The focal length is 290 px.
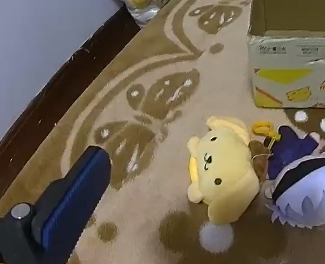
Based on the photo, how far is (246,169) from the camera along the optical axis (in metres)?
0.250

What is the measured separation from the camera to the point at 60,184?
0.293ft

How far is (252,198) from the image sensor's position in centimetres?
24.5

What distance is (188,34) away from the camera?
472 mm

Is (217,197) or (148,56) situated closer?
(217,197)

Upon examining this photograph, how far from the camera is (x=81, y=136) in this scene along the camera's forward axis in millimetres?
405

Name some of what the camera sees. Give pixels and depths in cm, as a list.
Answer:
- purple-haired doll (305,190): 21.6 cm
- yellow dog plush (222,169): 25.3 cm

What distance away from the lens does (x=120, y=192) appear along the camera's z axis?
0.326 m

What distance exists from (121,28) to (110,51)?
133 mm

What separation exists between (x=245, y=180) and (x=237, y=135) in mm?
53

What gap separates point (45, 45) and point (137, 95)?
85.1 centimetres

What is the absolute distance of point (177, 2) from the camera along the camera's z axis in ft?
1.843

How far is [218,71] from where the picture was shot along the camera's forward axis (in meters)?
0.380

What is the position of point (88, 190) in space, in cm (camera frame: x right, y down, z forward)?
(-2.6, 2.1, 9.6)

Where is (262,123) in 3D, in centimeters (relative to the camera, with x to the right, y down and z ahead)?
(11.3, -0.8, 31.2)

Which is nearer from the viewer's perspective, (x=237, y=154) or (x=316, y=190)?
(x=316, y=190)

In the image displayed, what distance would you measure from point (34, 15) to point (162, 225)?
1016 mm

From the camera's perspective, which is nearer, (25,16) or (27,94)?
(25,16)
